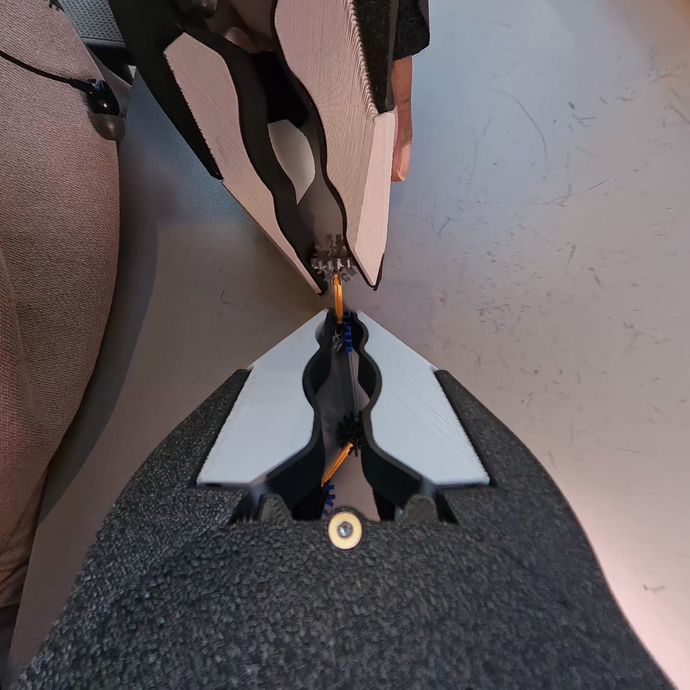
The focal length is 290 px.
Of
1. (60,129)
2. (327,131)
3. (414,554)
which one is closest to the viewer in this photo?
(414,554)

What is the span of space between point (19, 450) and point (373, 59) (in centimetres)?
18.5

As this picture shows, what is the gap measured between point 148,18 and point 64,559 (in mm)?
225

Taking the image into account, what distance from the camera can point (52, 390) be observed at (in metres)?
0.123

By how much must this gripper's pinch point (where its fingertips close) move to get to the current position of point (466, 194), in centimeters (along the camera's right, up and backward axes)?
(7.2, 7.4, -1.8)

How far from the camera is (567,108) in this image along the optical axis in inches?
7.09

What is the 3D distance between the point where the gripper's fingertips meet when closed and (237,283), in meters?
0.062

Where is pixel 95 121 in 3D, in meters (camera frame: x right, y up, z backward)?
(-0.113, 0.102, -0.132)

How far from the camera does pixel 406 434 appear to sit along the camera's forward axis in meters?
0.075

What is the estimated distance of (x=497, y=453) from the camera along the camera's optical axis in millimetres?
70

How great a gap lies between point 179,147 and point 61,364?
0.130m

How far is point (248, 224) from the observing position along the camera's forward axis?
0.531 ft

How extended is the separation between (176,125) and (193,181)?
55 mm

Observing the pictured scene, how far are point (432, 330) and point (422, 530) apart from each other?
12.2 centimetres

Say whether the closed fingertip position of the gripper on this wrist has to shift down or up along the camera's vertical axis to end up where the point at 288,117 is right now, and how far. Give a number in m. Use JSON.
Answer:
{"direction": "up", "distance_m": 0.091}

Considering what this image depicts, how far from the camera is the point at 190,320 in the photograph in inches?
6.08

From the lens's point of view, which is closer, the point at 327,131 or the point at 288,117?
the point at 327,131

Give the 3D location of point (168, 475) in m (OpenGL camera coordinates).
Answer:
(-0.039, -0.029, -0.065)

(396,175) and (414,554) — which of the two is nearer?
(414,554)

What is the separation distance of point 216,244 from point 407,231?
0.353 ft

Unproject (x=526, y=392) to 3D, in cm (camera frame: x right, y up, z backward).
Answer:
(10.0, -2.7, -16.0)

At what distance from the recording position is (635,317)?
16.8 cm

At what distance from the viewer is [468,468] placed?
0.066 m

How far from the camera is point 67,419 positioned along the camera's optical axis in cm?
13.1

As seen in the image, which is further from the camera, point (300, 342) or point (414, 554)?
point (300, 342)

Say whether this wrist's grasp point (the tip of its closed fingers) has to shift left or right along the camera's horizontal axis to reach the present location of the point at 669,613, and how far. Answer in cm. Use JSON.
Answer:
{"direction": "right", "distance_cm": 16.9}

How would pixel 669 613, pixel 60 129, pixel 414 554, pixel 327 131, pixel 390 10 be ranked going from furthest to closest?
pixel 669 613 > pixel 60 129 > pixel 327 131 > pixel 390 10 > pixel 414 554
